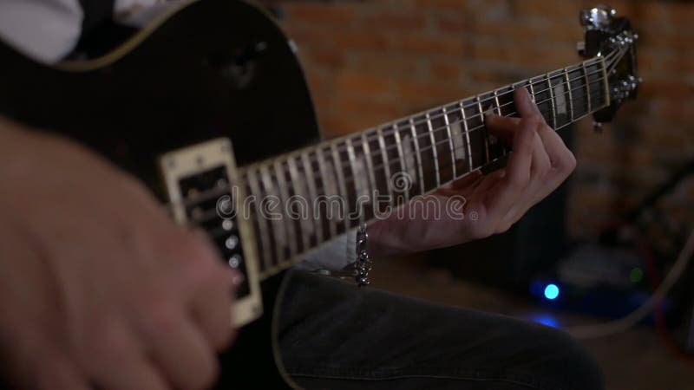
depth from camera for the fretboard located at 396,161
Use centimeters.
108.4cm
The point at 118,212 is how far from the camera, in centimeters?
85.4cm
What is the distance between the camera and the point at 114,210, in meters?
0.854m
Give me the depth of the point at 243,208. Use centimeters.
94.3cm
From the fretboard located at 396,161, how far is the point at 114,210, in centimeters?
32.3cm
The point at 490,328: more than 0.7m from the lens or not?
yes
